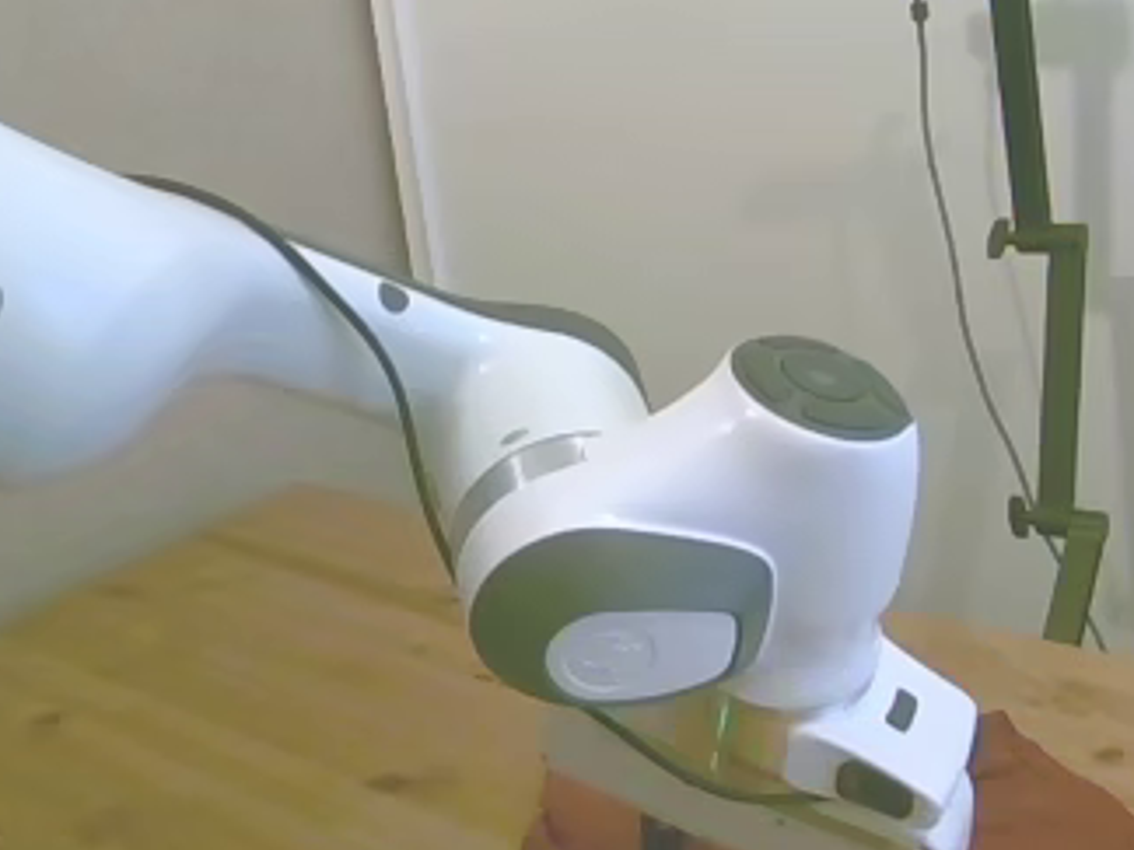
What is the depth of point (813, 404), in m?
0.49
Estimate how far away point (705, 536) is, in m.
0.49
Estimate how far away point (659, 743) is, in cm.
61.9
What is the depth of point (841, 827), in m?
0.59
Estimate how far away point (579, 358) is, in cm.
56.7
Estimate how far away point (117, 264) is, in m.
0.41
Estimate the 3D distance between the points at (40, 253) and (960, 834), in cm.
42.4
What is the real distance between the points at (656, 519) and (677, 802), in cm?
20.7
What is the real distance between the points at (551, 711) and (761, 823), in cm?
10.6
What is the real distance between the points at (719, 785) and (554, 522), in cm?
19.9
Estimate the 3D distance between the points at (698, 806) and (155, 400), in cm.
33.4
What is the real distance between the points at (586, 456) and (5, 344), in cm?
21.1
